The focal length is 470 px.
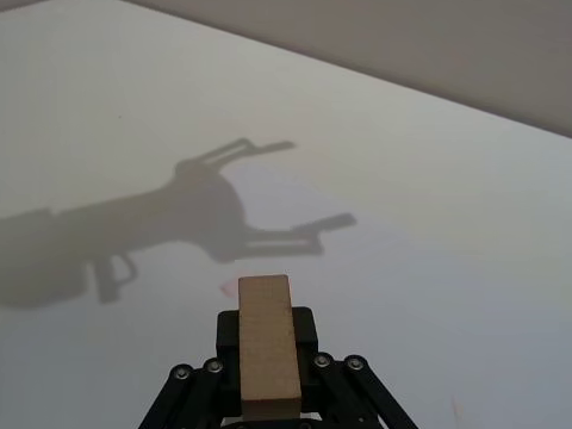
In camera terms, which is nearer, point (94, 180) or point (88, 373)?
point (88, 373)

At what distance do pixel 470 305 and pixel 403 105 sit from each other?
0.207m

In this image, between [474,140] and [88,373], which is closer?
[88,373]

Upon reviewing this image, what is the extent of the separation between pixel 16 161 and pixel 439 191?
28.9 centimetres

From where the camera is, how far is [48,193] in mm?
289

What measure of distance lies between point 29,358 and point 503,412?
202 mm

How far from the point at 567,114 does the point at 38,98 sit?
0.427 m

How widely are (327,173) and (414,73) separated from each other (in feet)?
0.538

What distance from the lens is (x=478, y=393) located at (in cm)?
20.2

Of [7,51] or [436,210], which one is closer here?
[436,210]

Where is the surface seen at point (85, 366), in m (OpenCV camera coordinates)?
(-0.088, 0.066, 0.200)

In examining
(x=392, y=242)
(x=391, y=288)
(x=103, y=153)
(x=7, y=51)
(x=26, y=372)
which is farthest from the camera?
(x=7, y=51)

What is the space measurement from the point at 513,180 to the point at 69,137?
0.317m

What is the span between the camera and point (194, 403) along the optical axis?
12.8 cm

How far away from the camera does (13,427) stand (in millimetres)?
178

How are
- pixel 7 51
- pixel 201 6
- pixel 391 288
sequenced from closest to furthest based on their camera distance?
pixel 391 288, pixel 7 51, pixel 201 6

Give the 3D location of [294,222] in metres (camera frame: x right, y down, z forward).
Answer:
(0.005, 0.004, 0.280)

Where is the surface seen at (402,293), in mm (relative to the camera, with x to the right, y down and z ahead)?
(58, 40, 242)

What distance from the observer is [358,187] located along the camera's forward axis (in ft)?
1.014

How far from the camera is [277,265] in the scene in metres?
0.252

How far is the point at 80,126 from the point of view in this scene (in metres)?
0.354

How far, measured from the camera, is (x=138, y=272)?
242 mm

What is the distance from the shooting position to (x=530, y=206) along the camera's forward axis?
0.993ft
